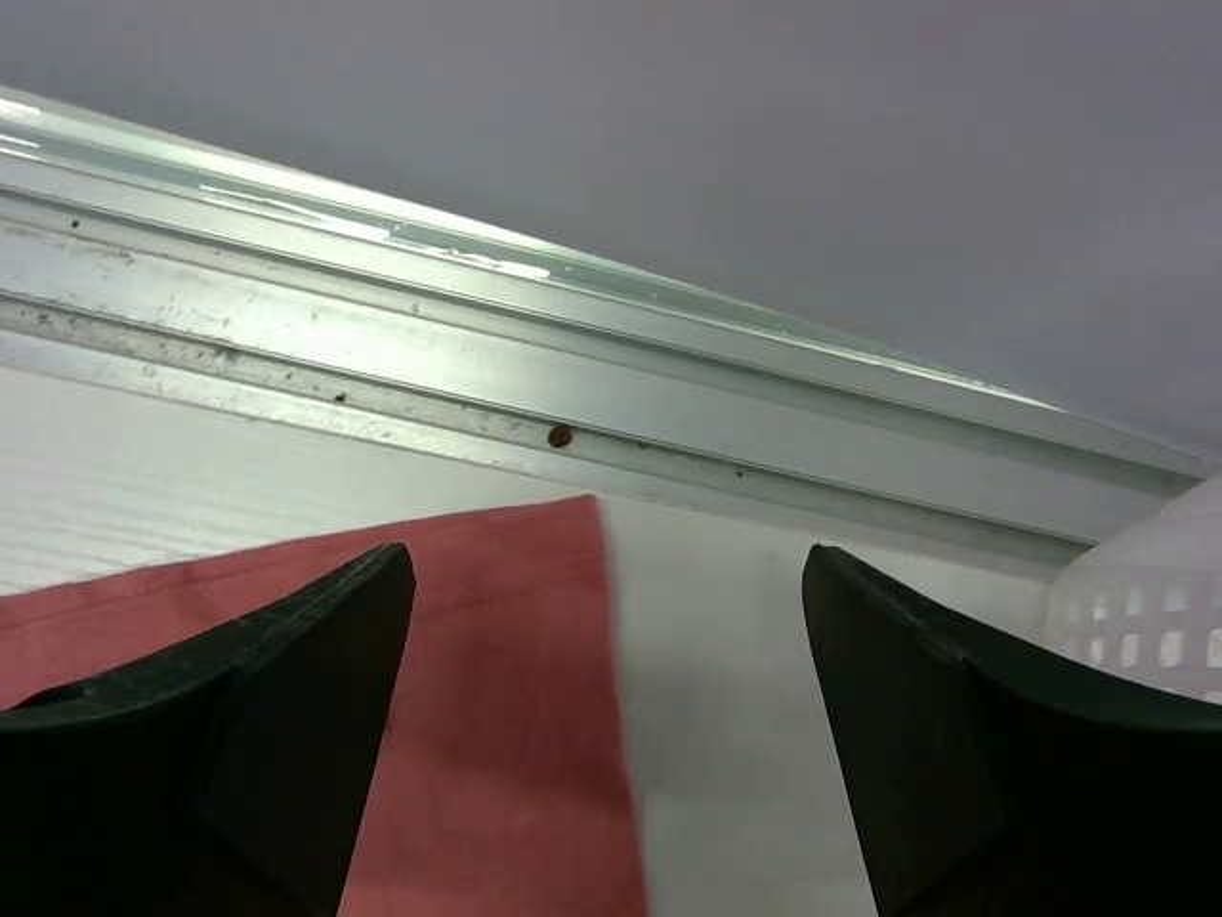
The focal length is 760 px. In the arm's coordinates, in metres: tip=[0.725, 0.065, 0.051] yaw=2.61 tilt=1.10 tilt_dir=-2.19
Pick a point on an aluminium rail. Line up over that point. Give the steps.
Aluminium rail: pixel (575, 363)
Where the gripper would land: (582, 577)
Gap right in the picture ≈ 0.000 m
Gap up in the picture ≈ 0.064 m
Picture right, in the arm's axes = (cos(yaw), sin(yaw)) = (cos(2.61), sin(2.61)) = (-0.862, 0.507)
Picture up, in the arm's axes = (-sin(yaw), cos(yaw)) = (-0.507, -0.862)
Move = gap right * picture right + gap up * picture up = 0.000 * (-0.862, 0.507) + 0.064 * (-0.507, -0.862) = (-0.032, -0.055) m
New position = tip + move = (0.725, 0.065) + (-0.032, -0.055) = (0.693, 0.010) m
Distance to move = sqrt((-0.032)^2 + (-0.055)^2) = 0.064 m
Lined up to begin with (within 0.02 m)? 0.064 >= 0.02, so no
